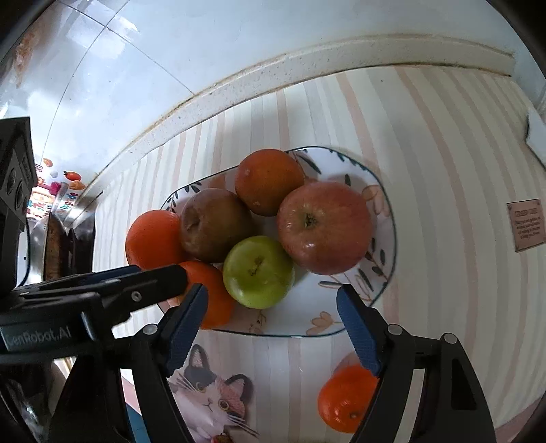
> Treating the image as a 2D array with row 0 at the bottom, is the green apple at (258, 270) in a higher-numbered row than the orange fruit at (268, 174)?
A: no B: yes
A
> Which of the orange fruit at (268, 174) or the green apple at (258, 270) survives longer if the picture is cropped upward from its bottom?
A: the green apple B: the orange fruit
B
